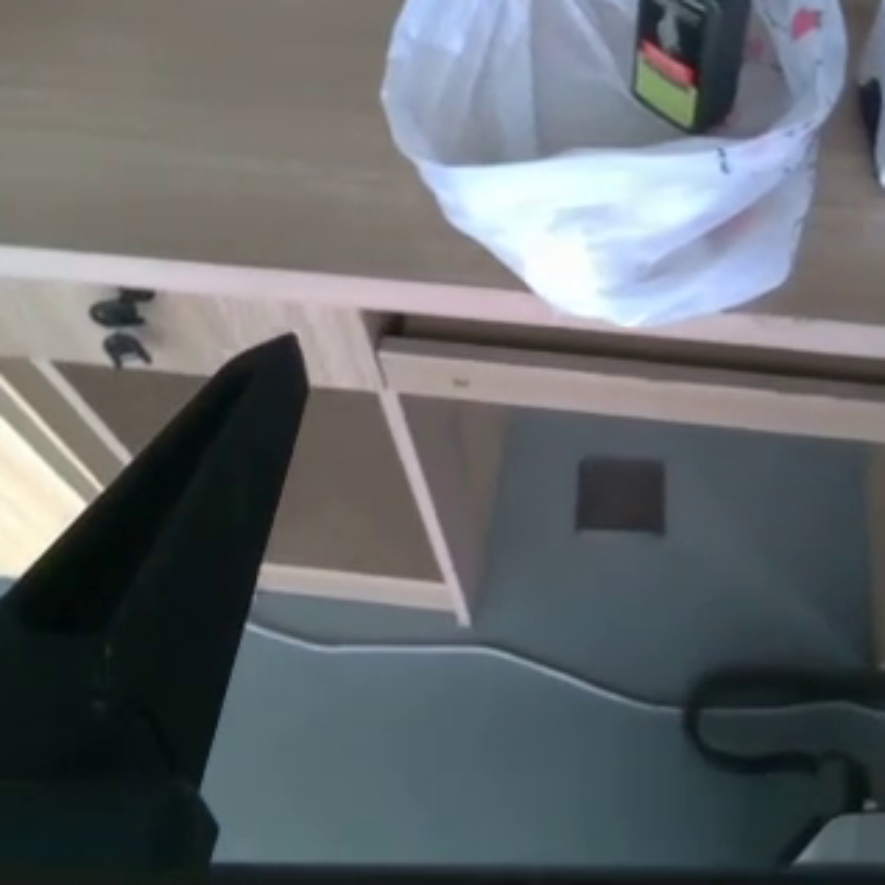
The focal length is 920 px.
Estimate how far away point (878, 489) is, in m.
1.162
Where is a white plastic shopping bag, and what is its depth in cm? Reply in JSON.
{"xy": [612, 118], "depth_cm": 58.4}
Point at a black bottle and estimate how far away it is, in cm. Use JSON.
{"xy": [688, 18], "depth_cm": 51.6}
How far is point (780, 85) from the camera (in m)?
0.588
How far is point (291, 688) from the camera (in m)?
1.100
